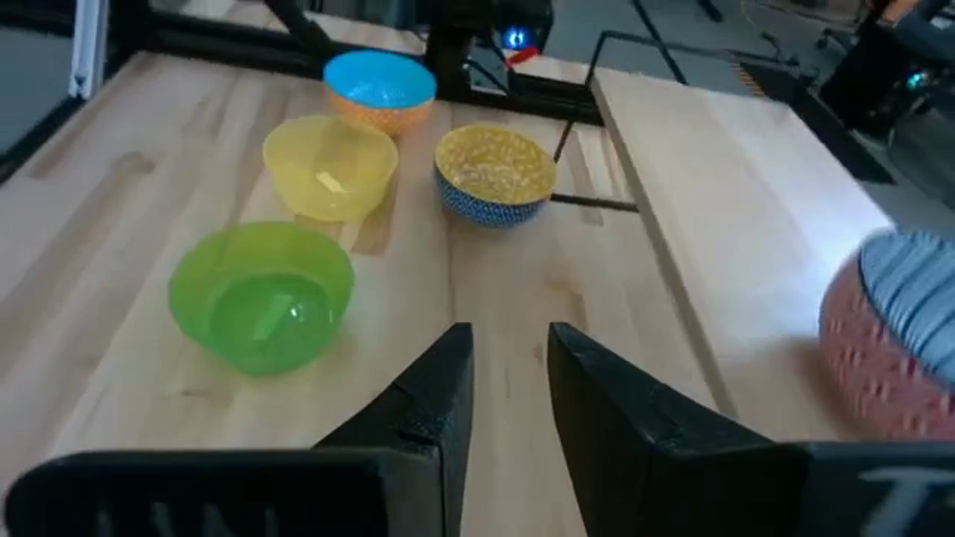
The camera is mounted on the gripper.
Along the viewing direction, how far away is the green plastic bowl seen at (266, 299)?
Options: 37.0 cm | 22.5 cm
37.0 cm
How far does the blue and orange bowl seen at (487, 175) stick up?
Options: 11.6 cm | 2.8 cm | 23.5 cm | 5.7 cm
5.7 cm
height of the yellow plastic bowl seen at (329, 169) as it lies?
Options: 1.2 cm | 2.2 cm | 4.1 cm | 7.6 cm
4.1 cm
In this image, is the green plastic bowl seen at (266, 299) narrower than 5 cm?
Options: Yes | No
No
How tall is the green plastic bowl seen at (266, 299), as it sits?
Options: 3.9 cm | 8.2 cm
3.9 cm
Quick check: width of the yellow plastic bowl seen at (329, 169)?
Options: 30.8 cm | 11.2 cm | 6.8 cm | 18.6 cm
11.2 cm
